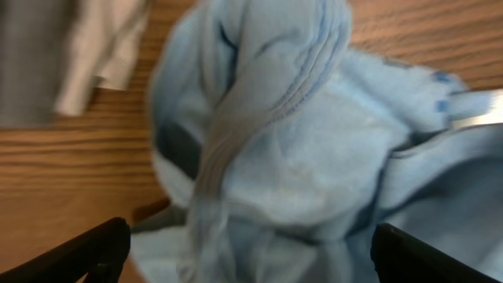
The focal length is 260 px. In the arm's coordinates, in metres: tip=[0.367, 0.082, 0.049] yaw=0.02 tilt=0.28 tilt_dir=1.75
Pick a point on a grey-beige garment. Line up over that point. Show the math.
Grey-beige garment: pixel (35, 20)
Where the gripper would land: (253, 201)
Gap right in the picture: about -0.087 m
Gap up in the picture: about 0.080 m
Picture right, in the arm's axes = (cos(yaw), sin(yaw)) = (cos(0.02), sin(0.02)) = (1.000, 0.020)
Picture up, in the arm's axes = (-sin(yaw), cos(yaw)) = (-0.020, 1.000)
Move = gap right * picture right + gap up * picture up = -0.087 * (1.000, 0.020) + 0.080 * (-0.020, 1.000) = (-0.089, 0.078) m
New position = tip + move = (0.367, 0.082) + (-0.089, 0.078) = (0.278, 0.160) m
Distance to move = sqrt((-0.089)^2 + 0.078^2) = 0.118 m
Already lined up (within 0.02 m)? 0.118 >= 0.02, so no
